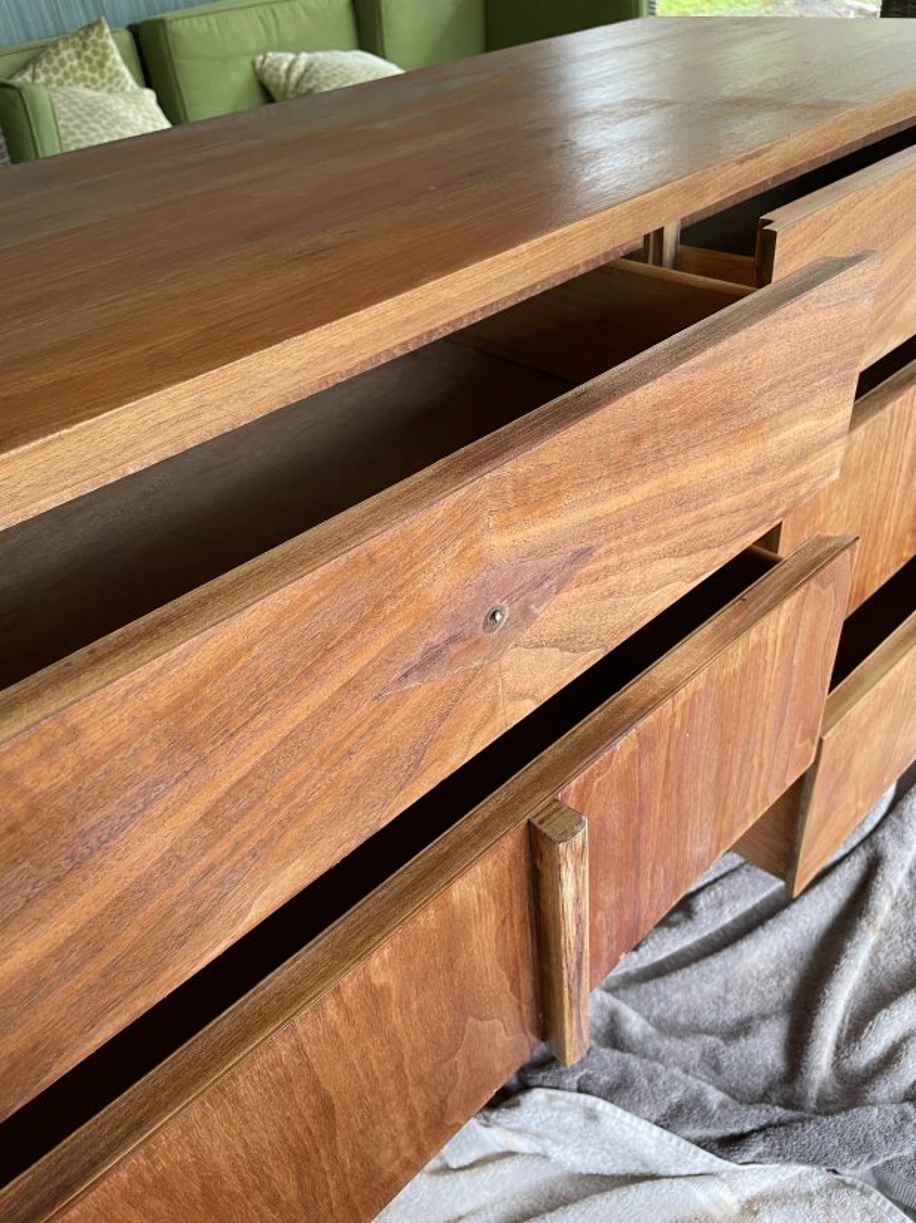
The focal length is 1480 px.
From this vantage point, how far off is the patterned throw pillow at (92, 90)? No need to be exact. Don't use digits.
Four hundred eighty-six centimetres.
I'm about to grab the patterned throw pillow at (92, 90). How wide is it? No need to be exact. Don't use digits.
Forty-two centimetres.
